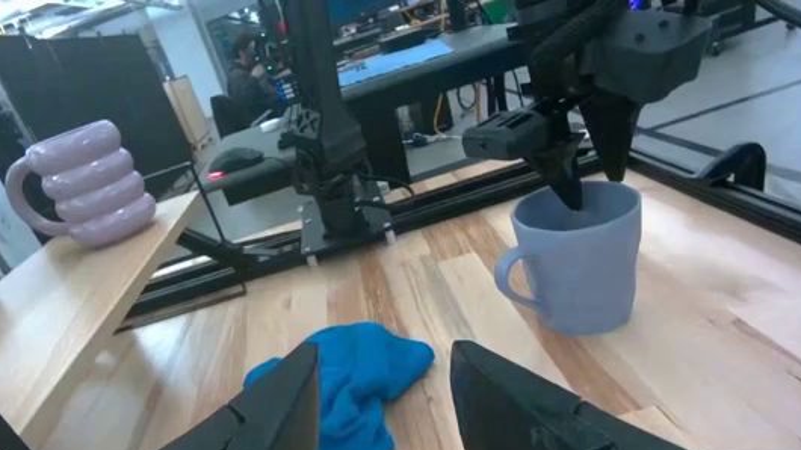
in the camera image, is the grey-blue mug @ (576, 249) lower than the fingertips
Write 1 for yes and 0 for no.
0.
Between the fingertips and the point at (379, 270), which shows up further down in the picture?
The fingertips are further down in the picture.
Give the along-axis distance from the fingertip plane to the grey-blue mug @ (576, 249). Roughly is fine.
The grey-blue mug @ (576, 249): 0.23 meters.
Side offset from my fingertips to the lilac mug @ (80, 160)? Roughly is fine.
Probably 0.25 meters left.
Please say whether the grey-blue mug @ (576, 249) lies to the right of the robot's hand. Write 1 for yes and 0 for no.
1
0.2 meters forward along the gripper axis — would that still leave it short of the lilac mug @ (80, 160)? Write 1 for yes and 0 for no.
1
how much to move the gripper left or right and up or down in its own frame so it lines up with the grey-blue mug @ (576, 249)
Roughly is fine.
Go 0.15 meters right and 0.05 meters down.
